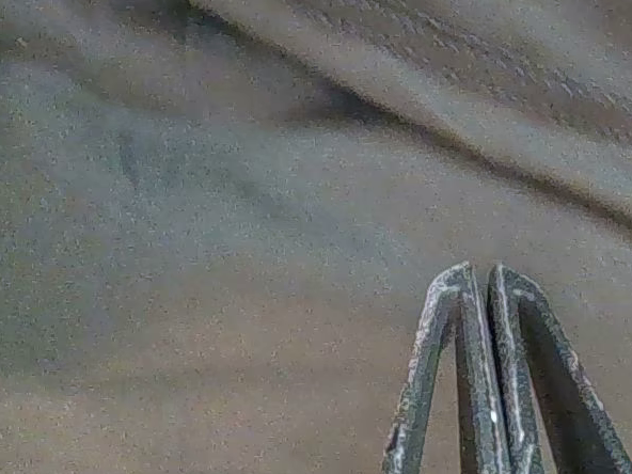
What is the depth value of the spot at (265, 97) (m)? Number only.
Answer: 0.163
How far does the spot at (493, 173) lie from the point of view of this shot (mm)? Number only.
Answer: 148
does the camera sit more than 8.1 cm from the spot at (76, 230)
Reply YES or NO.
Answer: YES.
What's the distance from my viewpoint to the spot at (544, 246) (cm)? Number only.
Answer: 14.4
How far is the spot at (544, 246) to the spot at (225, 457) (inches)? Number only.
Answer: 3.6
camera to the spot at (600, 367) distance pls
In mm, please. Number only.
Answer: 138
